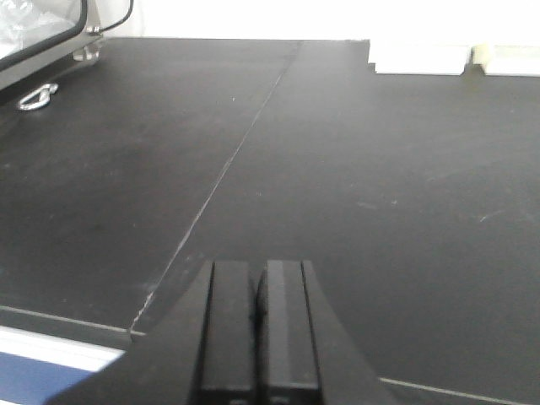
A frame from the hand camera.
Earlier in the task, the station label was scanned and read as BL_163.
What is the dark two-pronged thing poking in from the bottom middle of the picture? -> It is the pair of fingers of the gripper that the camera is mounted on.
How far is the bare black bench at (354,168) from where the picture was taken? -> 43.5 centimeters from the camera.
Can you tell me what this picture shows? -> A gripper's dark fingers point over a mostly empty black surface with a pale line running across it, a small metal loop and a framed clear panel at the left, and white objects along the far edge.
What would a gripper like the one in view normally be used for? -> It is normally used for grasping, holding and moving objects.
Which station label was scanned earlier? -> BL_163
